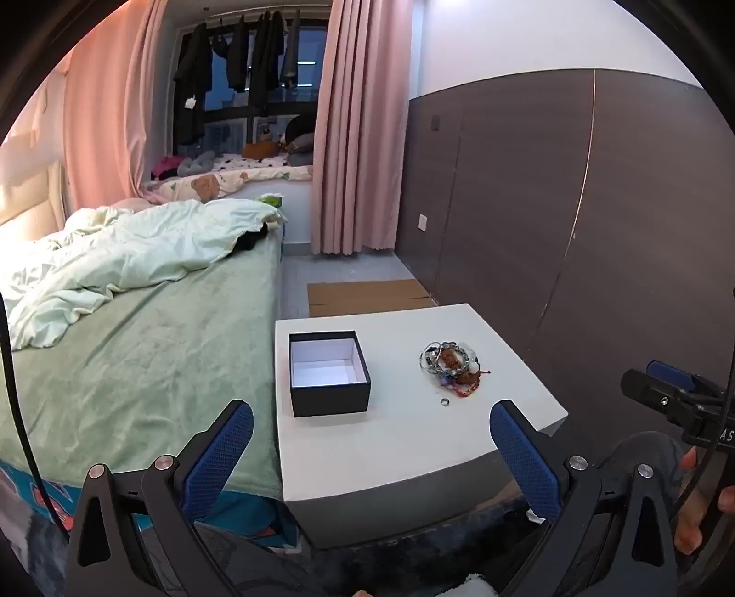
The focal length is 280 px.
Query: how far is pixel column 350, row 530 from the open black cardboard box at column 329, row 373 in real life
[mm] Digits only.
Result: 284
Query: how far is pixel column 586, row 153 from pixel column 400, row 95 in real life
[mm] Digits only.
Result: 1397
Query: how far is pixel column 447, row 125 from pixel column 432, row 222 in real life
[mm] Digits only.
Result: 565
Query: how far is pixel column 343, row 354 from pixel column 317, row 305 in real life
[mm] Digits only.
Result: 1024
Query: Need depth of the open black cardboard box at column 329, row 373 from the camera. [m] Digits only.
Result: 0.440
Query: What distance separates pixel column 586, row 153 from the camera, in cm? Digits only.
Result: 51.4
